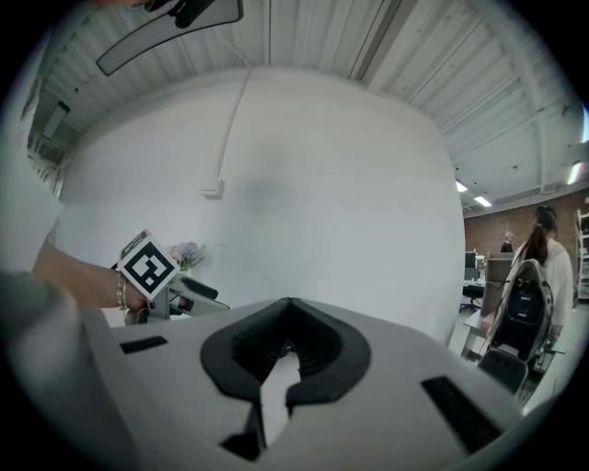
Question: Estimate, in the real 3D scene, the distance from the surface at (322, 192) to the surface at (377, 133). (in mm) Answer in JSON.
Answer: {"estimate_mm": 644}

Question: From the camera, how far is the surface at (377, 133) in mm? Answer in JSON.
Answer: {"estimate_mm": 736}

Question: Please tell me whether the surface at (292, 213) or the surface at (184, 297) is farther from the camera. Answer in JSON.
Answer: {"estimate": "surface at (292, 213)"}

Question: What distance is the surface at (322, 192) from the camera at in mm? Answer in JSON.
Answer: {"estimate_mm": 647}

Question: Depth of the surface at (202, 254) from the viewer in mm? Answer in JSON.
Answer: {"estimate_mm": 523}

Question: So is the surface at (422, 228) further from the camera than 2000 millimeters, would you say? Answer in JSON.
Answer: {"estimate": false}

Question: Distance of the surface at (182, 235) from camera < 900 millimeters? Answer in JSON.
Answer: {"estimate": true}

